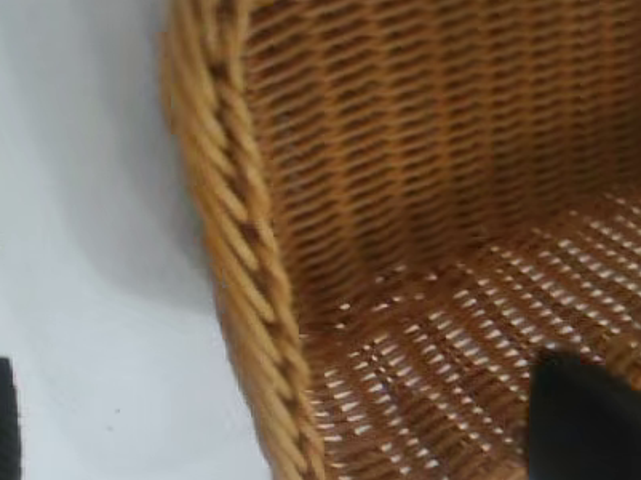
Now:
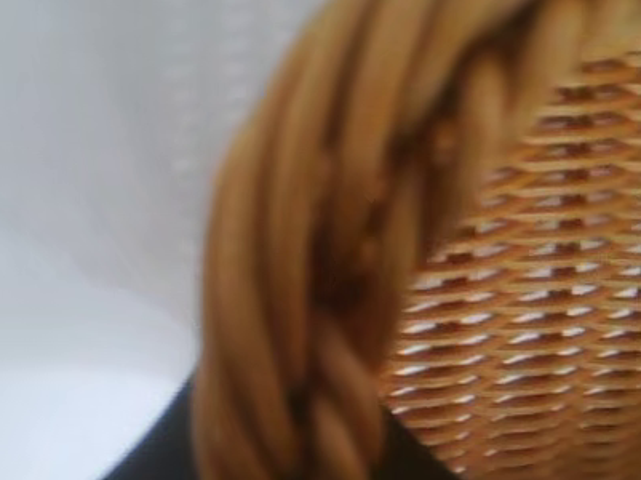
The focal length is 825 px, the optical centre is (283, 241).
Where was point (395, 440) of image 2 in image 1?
on the gripper
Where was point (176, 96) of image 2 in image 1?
out of view
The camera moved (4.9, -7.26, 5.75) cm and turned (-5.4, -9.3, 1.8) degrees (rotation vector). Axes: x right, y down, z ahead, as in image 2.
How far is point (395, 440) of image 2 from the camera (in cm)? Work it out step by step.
In image 1: it moves with the camera, so can't triangulate
Depth by eye ≈ 9.1 cm
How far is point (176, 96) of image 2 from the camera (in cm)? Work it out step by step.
In image 1: out of view, so can't triangulate
Depth by eye ≈ 19.5 cm
